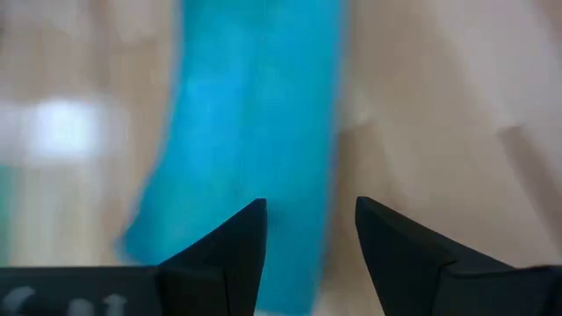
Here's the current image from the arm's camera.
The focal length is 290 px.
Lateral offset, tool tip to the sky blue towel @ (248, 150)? Left: 0.031 meters
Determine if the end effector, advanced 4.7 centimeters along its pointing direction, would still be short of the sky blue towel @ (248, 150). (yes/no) Yes
